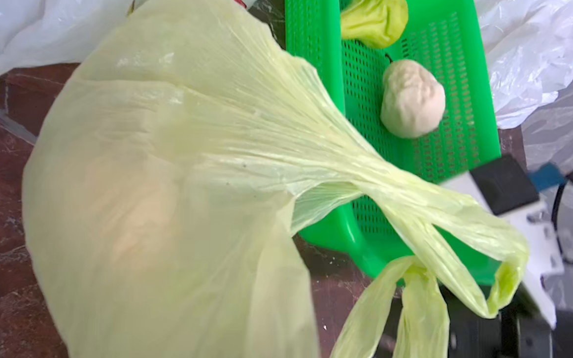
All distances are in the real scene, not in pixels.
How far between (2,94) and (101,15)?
88 mm

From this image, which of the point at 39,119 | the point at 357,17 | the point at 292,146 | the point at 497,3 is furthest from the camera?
the point at 497,3

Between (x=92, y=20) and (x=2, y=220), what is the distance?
0.405 feet

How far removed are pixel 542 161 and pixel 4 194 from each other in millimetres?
984

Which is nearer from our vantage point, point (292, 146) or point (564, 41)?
point (292, 146)

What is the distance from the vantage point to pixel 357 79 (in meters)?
0.421

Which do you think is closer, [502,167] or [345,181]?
[345,181]

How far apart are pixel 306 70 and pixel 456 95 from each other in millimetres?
349

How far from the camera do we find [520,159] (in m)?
0.784

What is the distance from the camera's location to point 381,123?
429 millimetres

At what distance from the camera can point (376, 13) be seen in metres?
0.396

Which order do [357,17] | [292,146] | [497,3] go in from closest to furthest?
[292,146], [357,17], [497,3]

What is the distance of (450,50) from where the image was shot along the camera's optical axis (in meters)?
0.435

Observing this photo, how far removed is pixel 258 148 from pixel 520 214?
178 mm

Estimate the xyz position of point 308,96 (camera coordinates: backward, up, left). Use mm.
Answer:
(-122, 28, -7)

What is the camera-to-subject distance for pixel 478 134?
400 millimetres

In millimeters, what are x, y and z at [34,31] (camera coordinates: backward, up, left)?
(-155, 71, 129)

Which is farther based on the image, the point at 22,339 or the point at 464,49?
the point at 464,49

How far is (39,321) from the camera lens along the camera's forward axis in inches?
7.05

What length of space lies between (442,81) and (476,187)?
24.9cm

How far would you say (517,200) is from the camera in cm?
21.5

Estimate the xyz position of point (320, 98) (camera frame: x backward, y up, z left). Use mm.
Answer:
(-125, 27, -11)

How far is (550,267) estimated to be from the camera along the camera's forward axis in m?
0.197
